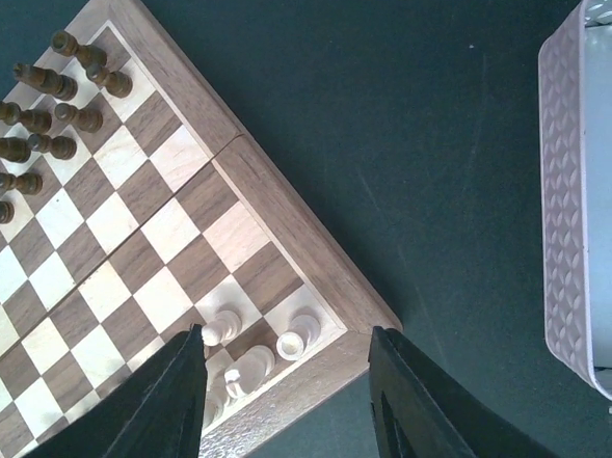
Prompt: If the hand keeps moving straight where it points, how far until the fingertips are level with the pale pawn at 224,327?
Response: approx. 9.5cm

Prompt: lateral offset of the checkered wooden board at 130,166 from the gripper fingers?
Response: left 9.6cm

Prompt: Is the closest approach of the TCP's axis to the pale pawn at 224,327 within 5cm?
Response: no

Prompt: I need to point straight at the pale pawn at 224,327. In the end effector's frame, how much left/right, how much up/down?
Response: left 3.1cm and down 7.9cm

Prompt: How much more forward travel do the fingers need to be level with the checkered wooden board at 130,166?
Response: approx. 16.6cm

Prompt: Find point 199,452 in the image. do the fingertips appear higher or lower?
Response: higher

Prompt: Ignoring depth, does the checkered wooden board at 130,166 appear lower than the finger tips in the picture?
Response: no

